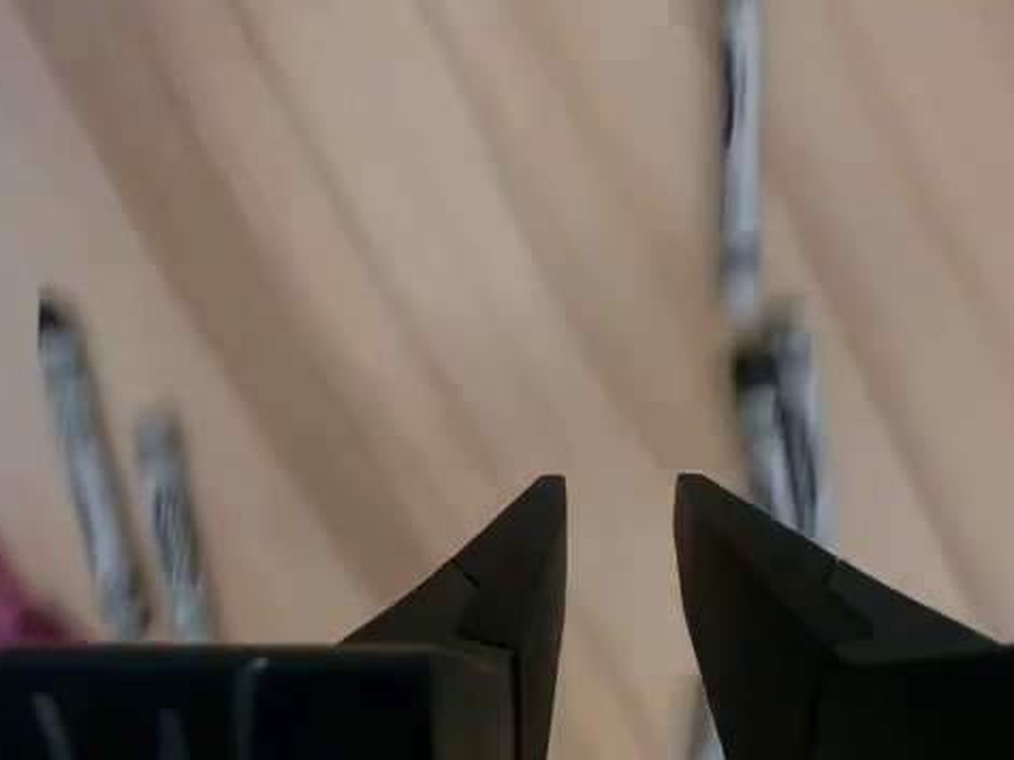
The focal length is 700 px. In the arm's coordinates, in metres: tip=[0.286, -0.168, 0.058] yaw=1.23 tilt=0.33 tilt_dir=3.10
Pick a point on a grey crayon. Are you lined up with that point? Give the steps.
Grey crayon: pixel (69, 389)
Going straight down, the gripper lands at: (627, 444)
Offset right in the image ≈ -0.149 m
Offset up in the image ≈ 0.012 m
Image right, in the arm's axes = (cos(yaw), sin(yaw)) = (cos(1.23), sin(1.23)) = (0.334, 0.942)
Image up, in the arm's axes = (-sin(yaw), cos(yaw)) = (-0.942, 0.334)
Move = offset right * image right + offset up * image up = -0.149 * (0.334, 0.942) + 0.012 * (-0.942, 0.334) = (-0.061, -0.136) m
New position = tip + move = (0.286, -0.168) + (-0.061, -0.136) = (0.225, -0.304) m
Distance to move = sqrt((-0.061)^2 + (-0.136)^2) = 0.149 m
Lined up (within 0.02 m)? 0.149 >= 0.02, so no
